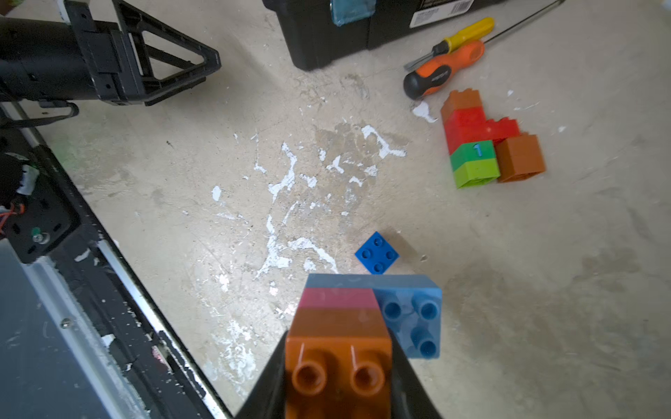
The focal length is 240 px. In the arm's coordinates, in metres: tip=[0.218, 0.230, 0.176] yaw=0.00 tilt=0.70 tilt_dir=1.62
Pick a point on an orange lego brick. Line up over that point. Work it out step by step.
Orange lego brick: pixel (338, 358)
Where the gripper would land: (335, 343)
Gap right in the image ≈ 0.001 m
Gap up in the image ≈ 0.003 m
Image right, in the arm's axes = (cos(yaw), sin(yaw)) = (cos(0.00), sin(0.00)) = (1.000, 0.000)
Image up, in the arm's axes = (-sin(yaw), cos(yaw)) = (0.000, 1.000)
Move = gap right · image right + gap up · image up = 0.001 · (1.000, 0.000) + 0.003 · (0.000, 1.000) = (0.001, 0.003) m
Target = tip + move = (0.218, 0.230) + (0.001, 0.003) = (0.219, 0.233) m
Length of the move = √(0.001² + 0.003²) = 0.003 m
Already lined up (within 0.02 m)? 0.003 < 0.02, so yes
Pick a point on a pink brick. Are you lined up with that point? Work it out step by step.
Pink brick: pixel (338, 299)
Where the gripper would land: (335, 343)
Gap right in the image ≈ 0.001 m
Gap up in the image ≈ 0.016 m
Image right, in the arm's axes = (cos(yaw), sin(yaw)) = (cos(0.00), sin(0.00)) = (1.000, 0.000)
Image up, in the arm's axes = (-sin(yaw), cos(yaw)) = (0.000, 1.000)
Move = gap right · image right + gap up · image up = 0.001 · (1.000, 0.000) + 0.016 · (0.000, 1.000) = (0.001, 0.016) m
Target = tip + move = (0.218, 0.230) + (0.001, 0.016) = (0.219, 0.246) m
Length of the move = √(0.001² + 0.016²) = 0.016 m
Lined up (within 0.02 m)? 0.016 < 0.02, so yes
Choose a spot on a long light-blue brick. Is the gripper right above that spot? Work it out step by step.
Long light-blue brick: pixel (410, 315)
Where the gripper would land: (335, 343)
Gap right in the image ≈ 0.033 m
Gap up in the image ≈ 0.008 m
Image right, in the arm's axes = (cos(yaw), sin(yaw)) = (cos(0.00), sin(0.00)) = (1.000, 0.000)
Image up, in the arm's axes = (-sin(yaw), cos(yaw)) = (0.000, 1.000)
Move = gap right · image right + gap up · image up = 0.033 · (1.000, 0.000) + 0.008 · (0.000, 1.000) = (0.033, 0.008) m
Target = tip + move = (0.218, 0.230) + (0.033, 0.008) = (0.251, 0.238) m
Length of the move = √(0.033² + 0.008²) = 0.034 m
Lined up (within 0.02 m)? 0.034 ≥ 0.02, so no
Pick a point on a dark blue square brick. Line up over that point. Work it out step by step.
Dark blue square brick: pixel (377, 253)
Where the gripper would land: (335, 343)
Gap right in the image ≈ 0.036 m
Gap up in the image ≈ 0.041 m
Image right, in the arm's axes = (cos(yaw), sin(yaw)) = (cos(0.00), sin(0.00)) = (1.000, 0.000)
Image up, in the arm's axes = (-sin(yaw), cos(yaw)) = (0.000, 1.000)
Move = gap right · image right + gap up · image up = 0.036 · (1.000, 0.000) + 0.041 · (0.000, 1.000) = (0.036, 0.041) m
Target = tip + move = (0.218, 0.230) + (0.036, 0.041) = (0.254, 0.271) m
Length of the move = √(0.036² + 0.041²) = 0.055 m
Already lined up (within 0.02 m)? 0.055 ≥ 0.02, so no
